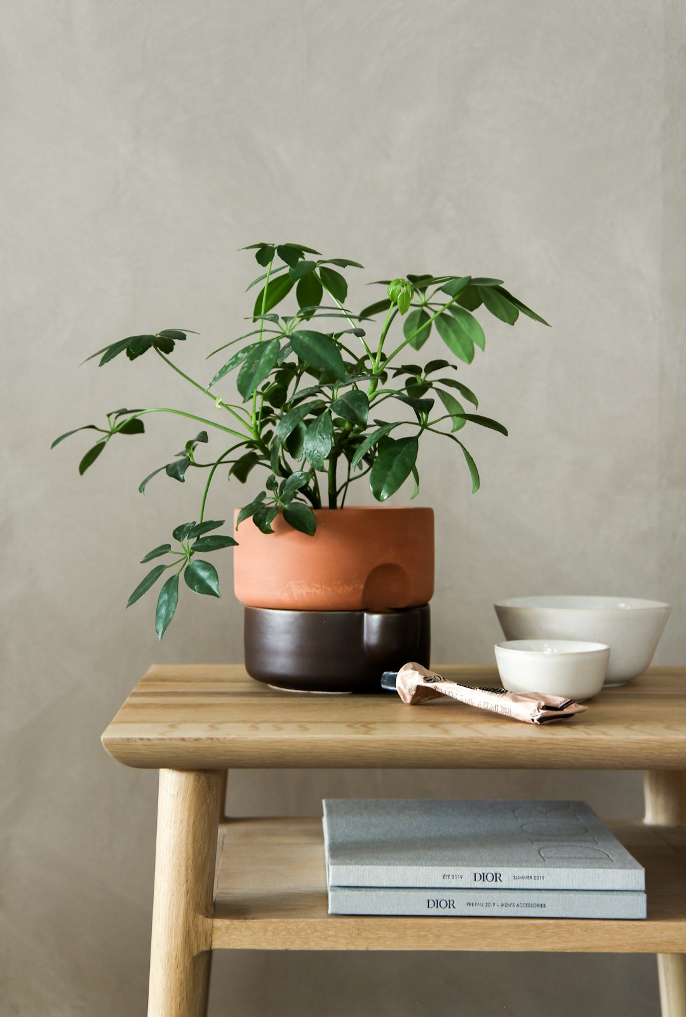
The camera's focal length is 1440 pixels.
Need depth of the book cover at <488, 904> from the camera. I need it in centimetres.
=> 125.5 cm
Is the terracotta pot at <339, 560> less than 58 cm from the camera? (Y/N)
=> N
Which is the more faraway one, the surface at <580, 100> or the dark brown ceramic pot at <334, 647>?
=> the surface at <580, 100>
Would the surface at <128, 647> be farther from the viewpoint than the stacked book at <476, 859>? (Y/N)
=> Y
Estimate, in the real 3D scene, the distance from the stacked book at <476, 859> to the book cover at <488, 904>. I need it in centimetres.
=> 4.5 cm
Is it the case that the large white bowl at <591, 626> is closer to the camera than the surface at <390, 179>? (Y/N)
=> Y
